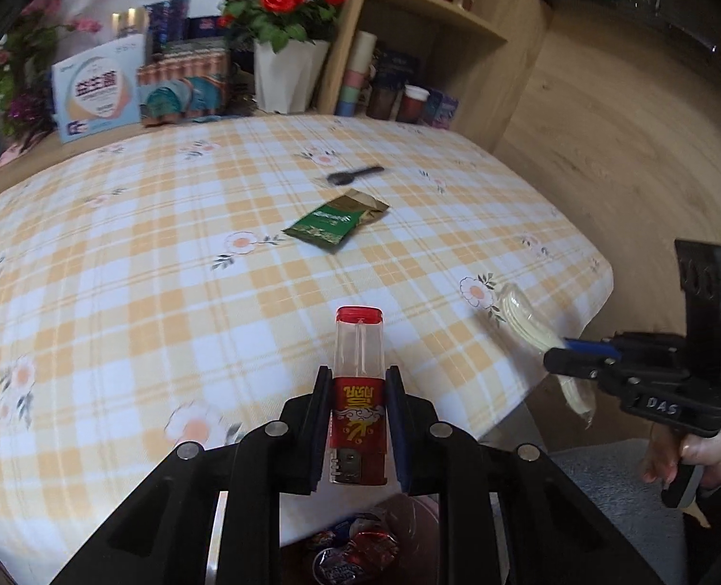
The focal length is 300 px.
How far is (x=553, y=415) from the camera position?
0.673 m

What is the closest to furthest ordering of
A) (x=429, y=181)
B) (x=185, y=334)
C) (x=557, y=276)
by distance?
(x=185, y=334), (x=557, y=276), (x=429, y=181)

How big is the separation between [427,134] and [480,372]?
0.598 m

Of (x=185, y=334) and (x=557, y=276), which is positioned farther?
(x=557, y=276)

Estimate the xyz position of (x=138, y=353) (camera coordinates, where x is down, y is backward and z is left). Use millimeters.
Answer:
(41, -157, 153)

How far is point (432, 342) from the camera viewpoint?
0.745ft

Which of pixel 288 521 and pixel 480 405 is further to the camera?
pixel 480 405

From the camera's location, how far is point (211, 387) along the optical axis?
0.161 meters

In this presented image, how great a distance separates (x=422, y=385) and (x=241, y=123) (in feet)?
1.673

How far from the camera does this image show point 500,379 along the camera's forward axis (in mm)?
221

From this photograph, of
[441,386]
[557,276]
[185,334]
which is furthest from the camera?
[557,276]

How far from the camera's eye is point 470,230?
35.9cm

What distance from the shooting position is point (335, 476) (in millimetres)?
100

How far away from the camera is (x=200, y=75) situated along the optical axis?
40.8cm

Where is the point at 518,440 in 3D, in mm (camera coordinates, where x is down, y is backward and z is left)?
(426, -686, -462)

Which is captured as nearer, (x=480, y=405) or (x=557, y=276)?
(x=480, y=405)

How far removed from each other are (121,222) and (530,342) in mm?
386

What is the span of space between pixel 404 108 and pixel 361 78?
0.519 ft

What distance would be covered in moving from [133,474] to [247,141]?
0.439 meters

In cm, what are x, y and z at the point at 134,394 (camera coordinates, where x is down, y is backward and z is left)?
(6.5, -13.9, 14.5)

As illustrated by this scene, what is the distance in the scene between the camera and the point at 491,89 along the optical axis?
0.619m

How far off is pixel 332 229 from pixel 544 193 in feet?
2.272

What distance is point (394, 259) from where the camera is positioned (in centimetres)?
28.0
